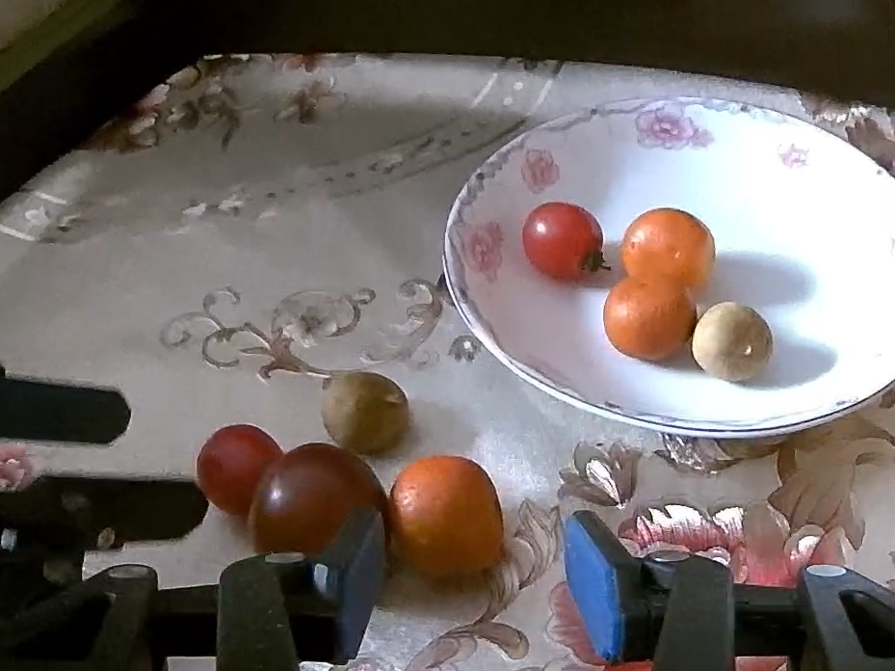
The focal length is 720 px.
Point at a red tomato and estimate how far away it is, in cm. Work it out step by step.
Pixel: (561, 241)
Edge pixels: (521, 242), (602, 242)
Size in pixels = 602 - 521 = 81 px
Actual size ≈ 3.0 cm
Distance from the camera = focal length · actual size / size in pixels = 720 · 3.0 / 81 = 26.7 cm
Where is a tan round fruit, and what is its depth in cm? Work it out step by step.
Pixel: (730, 339)
Edge pixels: (721, 379), (744, 305)
Size in pixels = √((744 - 721)² + (379 - 305)²) = 77 px
Actual size ≈ 2.5 cm
Distance from the camera = focal length · actual size / size in pixels = 720 · 2.5 / 77 = 23.4 cm
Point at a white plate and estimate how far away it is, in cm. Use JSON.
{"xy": [845, 194], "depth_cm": 26.5}
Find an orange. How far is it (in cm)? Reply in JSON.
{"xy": [446, 515], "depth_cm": 18.8}
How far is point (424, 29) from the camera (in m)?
0.387
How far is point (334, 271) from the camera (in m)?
0.305
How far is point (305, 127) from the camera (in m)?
0.386
